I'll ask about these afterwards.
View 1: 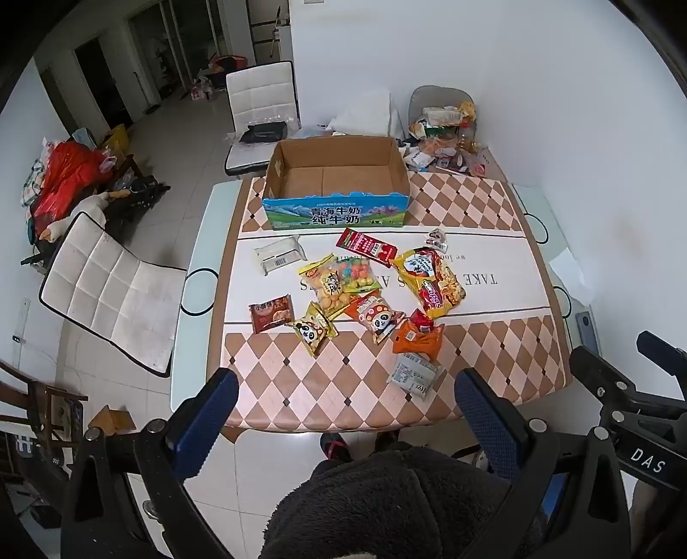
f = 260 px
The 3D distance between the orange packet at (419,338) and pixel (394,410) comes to 15.2 centimeters.
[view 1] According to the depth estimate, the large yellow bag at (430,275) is 56.5 centimeters from the camera.
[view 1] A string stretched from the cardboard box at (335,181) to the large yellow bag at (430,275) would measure 37.9 centimeters.
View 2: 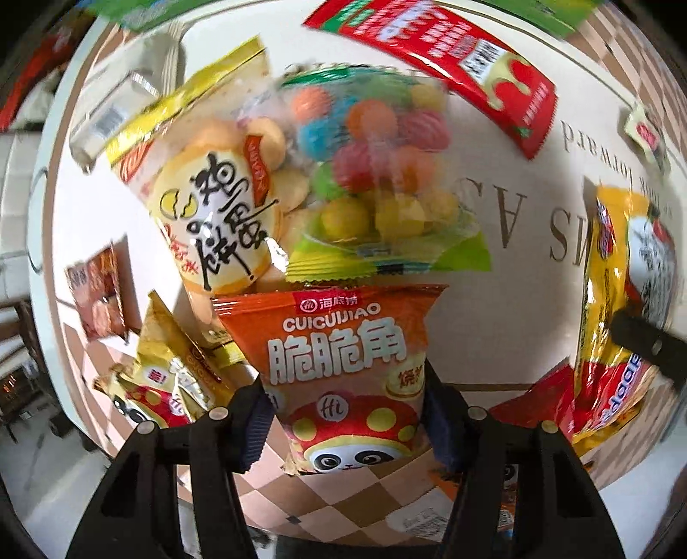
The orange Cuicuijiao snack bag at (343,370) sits 8.3 centimeters from the camera.
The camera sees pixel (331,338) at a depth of 8.5 centimeters.
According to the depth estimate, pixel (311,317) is 8.8 centimeters from the camera.
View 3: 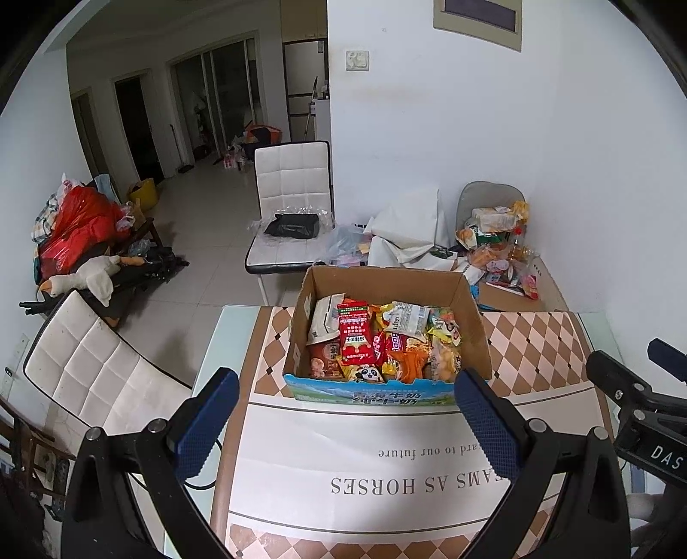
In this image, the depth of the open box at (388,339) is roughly 51.9 centimeters.
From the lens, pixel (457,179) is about 110.5 centimeters away.
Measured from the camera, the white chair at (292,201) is 143.5 centimeters away.
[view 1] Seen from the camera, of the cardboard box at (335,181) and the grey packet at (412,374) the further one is the cardboard box.
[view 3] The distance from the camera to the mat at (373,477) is 38.1 centimeters.
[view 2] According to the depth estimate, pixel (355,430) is 8.1 centimeters from the camera.
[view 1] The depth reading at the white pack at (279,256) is 59.6 centimeters.
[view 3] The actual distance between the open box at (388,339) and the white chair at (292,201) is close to 116.7 centimeters.
